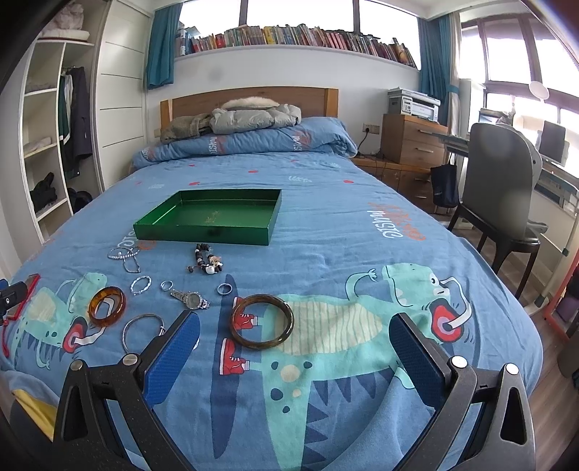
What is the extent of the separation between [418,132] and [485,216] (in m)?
1.055

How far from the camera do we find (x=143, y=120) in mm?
1464

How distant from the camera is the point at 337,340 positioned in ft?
0.751

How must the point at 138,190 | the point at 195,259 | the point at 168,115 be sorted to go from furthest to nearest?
the point at 168,115, the point at 138,190, the point at 195,259

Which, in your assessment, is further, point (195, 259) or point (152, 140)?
point (152, 140)

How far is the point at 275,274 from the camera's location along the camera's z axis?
0.319 m

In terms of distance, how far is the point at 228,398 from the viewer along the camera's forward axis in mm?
169

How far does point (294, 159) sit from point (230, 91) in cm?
104.7

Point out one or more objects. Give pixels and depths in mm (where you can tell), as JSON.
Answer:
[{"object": "tray", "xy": [206, 232], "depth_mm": 373}, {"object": "dark brown bangle", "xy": [262, 322]}, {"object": "watch", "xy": [191, 299], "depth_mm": 263}]

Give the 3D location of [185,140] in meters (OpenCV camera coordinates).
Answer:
(-0.728, -0.707, 1.226)

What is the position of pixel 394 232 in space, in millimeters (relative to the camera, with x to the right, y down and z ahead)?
(209, -32, 436)

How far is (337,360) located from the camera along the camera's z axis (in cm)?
20.8

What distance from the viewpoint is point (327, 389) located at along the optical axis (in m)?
0.183

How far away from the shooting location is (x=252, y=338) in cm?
23.3

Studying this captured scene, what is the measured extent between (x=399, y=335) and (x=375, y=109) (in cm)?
213.4

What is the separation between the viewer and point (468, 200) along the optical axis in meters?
0.821

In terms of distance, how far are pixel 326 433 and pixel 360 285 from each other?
0.201m

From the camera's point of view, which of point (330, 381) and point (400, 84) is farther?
point (400, 84)
